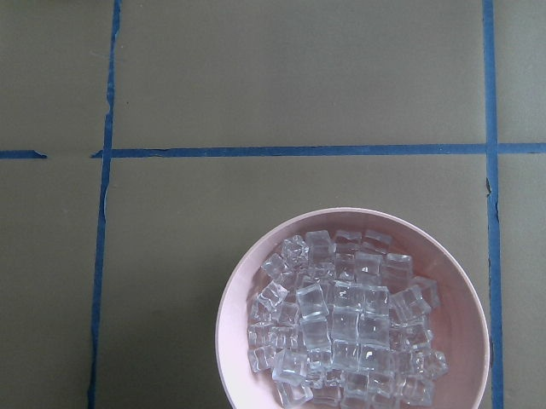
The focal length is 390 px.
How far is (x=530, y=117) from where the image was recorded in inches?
15.04

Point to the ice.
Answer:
[341, 328]

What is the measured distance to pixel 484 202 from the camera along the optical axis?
382 mm

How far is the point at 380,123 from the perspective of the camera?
40.3cm

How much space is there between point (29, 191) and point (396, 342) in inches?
16.74

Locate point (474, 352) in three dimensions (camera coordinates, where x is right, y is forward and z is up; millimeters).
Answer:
(150, 295, -112)

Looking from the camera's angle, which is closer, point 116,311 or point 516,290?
point 516,290

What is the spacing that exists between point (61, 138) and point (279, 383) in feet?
1.173

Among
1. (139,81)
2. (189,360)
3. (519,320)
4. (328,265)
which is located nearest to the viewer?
(328,265)

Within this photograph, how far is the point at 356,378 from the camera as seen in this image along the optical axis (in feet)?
1.098

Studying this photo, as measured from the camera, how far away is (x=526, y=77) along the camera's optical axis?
0.385 meters

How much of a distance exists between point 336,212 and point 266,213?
12.0 cm

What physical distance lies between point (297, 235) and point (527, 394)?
26.0 cm

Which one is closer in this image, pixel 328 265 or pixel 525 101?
pixel 328 265

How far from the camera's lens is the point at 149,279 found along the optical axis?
1.392ft

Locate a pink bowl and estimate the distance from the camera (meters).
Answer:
(228, 317), 0.323 meters

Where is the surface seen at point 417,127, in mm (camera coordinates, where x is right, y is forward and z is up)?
(144, 397, 76)

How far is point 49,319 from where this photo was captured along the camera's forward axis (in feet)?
1.434

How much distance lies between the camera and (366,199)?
1.308 ft
